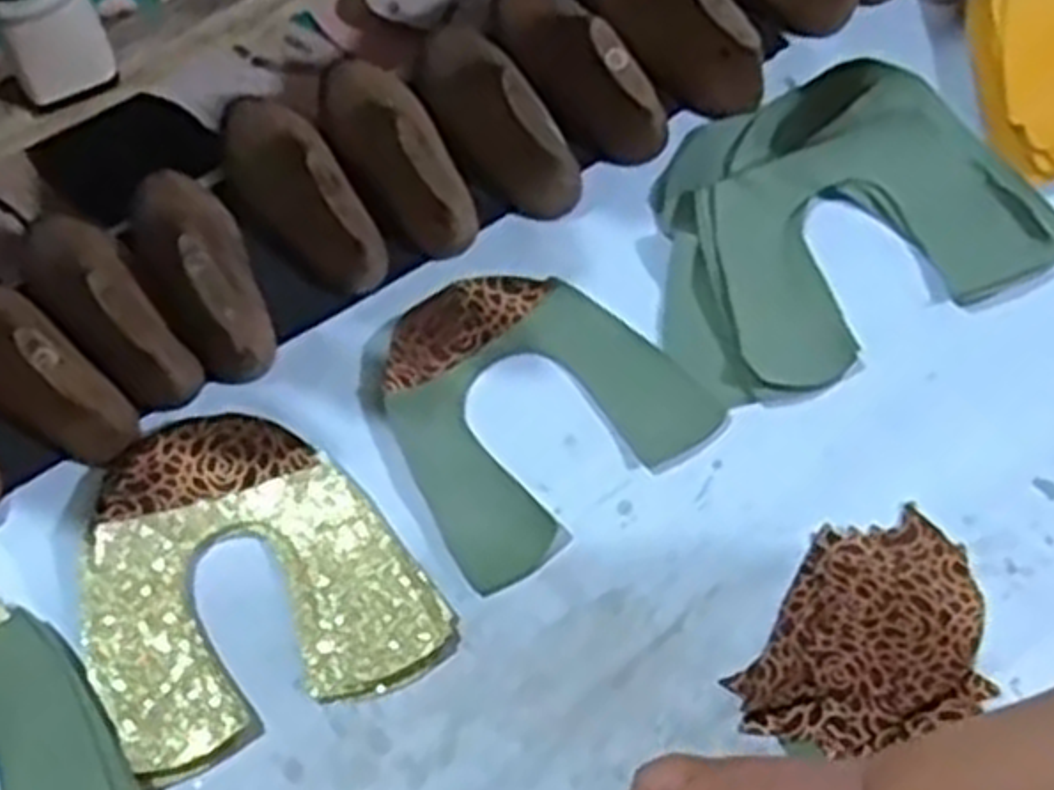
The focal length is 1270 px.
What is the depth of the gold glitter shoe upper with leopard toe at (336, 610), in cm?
61.9
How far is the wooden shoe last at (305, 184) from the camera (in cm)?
67.4
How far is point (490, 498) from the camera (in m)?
0.649
